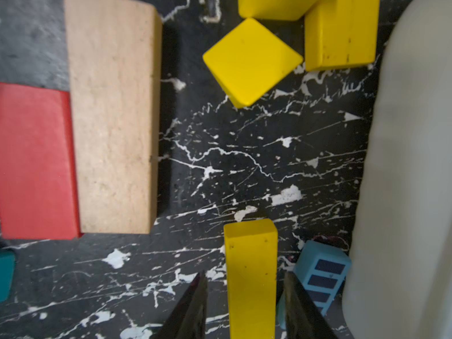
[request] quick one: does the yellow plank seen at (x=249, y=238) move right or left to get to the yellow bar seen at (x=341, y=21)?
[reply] Right
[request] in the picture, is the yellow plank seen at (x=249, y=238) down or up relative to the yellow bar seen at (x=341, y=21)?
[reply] Down
